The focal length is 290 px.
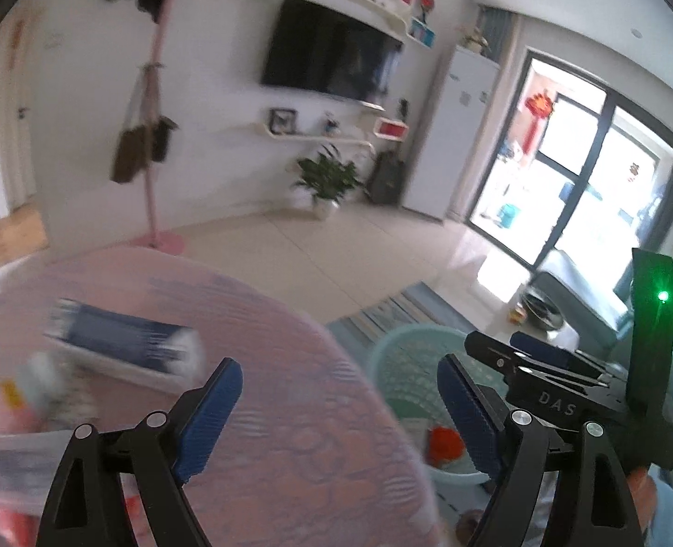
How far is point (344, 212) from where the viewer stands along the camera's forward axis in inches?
88.39

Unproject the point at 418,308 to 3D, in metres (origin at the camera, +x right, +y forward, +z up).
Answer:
(0.259, 0.879, -0.108)

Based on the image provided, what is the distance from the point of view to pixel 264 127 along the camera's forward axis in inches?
58.81

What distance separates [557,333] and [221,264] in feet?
5.55

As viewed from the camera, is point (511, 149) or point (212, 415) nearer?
point (212, 415)

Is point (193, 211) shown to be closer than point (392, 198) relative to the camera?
Yes

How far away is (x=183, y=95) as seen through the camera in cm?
111.5

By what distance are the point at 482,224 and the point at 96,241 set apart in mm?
3509

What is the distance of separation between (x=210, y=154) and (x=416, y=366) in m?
1.56

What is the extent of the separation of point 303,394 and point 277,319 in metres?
0.08

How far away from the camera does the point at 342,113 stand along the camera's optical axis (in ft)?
6.03

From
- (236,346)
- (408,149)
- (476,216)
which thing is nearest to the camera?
(236,346)

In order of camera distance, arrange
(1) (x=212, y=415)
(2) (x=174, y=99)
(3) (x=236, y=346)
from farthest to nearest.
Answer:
(2) (x=174, y=99)
(3) (x=236, y=346)
(1) (x=212, y=415)

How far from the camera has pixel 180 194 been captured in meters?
1.46

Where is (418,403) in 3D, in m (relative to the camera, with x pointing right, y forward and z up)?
(0.154, 0.482, -0.242)

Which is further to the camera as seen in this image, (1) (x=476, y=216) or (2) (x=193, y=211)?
(1) (x=476, y=216)

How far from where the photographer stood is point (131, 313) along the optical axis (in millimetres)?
218

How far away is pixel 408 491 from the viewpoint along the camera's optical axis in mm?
158

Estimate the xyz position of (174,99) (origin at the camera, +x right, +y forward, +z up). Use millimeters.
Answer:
(-827, 1094, 898)

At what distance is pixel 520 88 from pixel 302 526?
10.920ft

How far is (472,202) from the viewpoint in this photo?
272.3 cm

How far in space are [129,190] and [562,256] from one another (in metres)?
2.91

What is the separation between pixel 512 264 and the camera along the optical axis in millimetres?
2418
